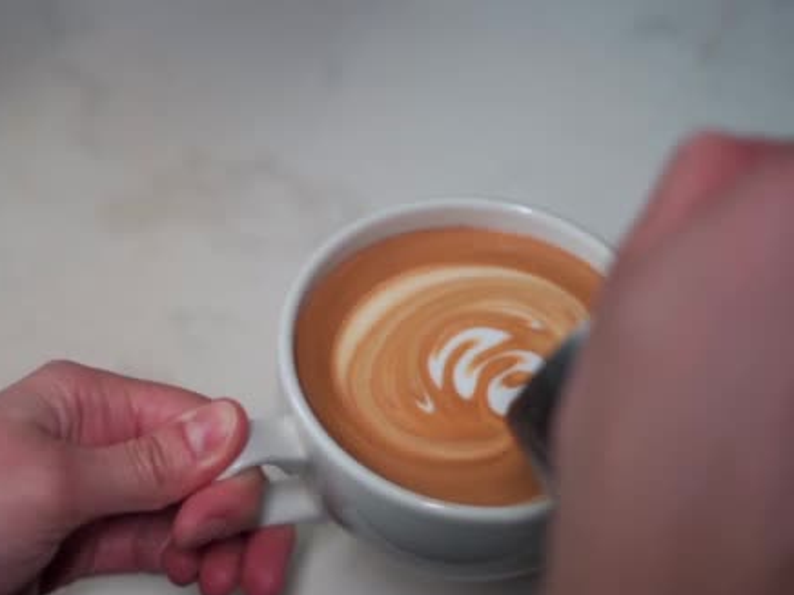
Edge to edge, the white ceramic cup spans 4in.
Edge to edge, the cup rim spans 4in.
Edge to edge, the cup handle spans 1in.
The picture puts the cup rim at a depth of 21in.
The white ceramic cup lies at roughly 20in from the camera.
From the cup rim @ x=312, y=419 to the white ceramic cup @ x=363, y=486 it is 1in.
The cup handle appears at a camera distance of 21in.
